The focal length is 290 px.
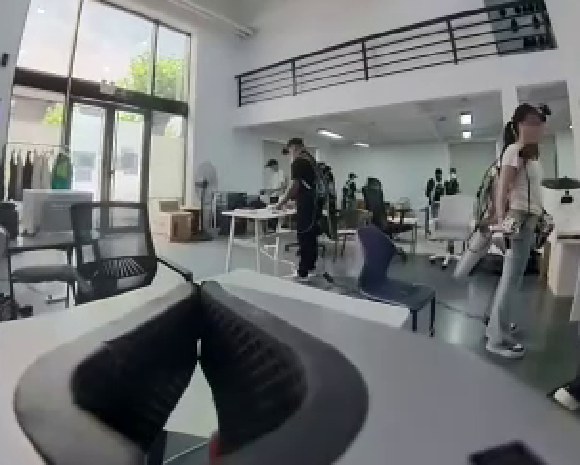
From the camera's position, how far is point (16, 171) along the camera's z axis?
305.5cm

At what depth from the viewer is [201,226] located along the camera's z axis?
602.5 cm

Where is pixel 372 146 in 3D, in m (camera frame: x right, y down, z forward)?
(2.208, -2.126, 7.524)

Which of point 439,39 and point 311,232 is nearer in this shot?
point 311,232

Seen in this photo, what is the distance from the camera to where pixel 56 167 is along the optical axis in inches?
139.32

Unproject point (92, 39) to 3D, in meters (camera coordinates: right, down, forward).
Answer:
(-3.496, -3.391, 3.606)

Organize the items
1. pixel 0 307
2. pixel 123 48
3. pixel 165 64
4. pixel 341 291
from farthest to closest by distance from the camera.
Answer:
pixel 165 64 > pixel 123 48 > pixel 341 291 > pixel 0 307

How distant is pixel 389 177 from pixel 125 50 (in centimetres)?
685.3

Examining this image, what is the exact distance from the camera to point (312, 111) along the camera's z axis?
224.81 inches

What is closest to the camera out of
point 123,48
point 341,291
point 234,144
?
point 341,291

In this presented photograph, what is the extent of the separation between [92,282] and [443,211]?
4630mm

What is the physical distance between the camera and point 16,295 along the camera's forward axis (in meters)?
2.073

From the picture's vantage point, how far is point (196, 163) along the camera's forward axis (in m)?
5.954

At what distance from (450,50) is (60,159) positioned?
678.9 cm

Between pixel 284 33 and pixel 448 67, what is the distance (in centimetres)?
367.1

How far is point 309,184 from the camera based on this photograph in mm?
3397

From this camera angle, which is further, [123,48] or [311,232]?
[123,48]

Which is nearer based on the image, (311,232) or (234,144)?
(311,232)

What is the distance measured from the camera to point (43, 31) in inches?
110.26

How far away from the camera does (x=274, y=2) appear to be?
5623 mm

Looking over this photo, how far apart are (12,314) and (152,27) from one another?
5.904m

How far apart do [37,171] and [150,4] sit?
4123 millimetres

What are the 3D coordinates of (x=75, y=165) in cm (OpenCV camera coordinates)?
(-368.7, -97.4, 405.8)
